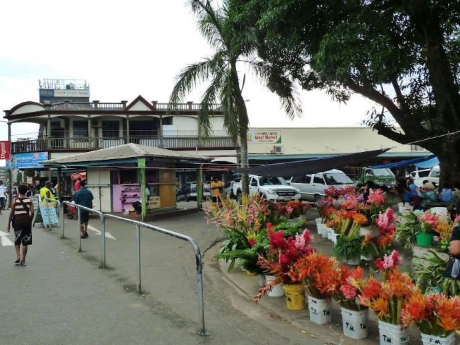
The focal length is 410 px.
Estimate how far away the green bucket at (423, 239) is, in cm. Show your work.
Endpoints: (416, 239), (433, 239)
Real span ≈ 28.5 cm
Span in pixels = 433 - 416 = 17 px
Distance = focal length · real span / span in pixels = 410 · 28.5 / 17 = 687.4 cm
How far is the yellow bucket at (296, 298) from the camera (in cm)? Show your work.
Endpoints: (294, 284), (294, 310)
Real span ≈ 34.8 cm
Span in pixels = 310 - 284 = 26 px
Distance = focal length · real span / span in pixels = 410 · 34.8 / 26 = 548.8 cm
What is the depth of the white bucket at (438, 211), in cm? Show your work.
Endpoints: (430, 211), (447, 211)
Real span ≈ 35.4 cm
Span in pixels = 447 - 430 = 17 px
Distance = focal length · real span / span in pixels = 410 · 35.4 / 17 = 853.8 cm
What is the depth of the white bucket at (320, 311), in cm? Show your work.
Endpoints: (319, 298), (319, 324)
Real span ≈ 31.4 cm
Span in pixels = 324 - 298 = 26 px
Distance = focal length · real span / span in pixels = 410 · 31.4 / 26 = 495.2 cm
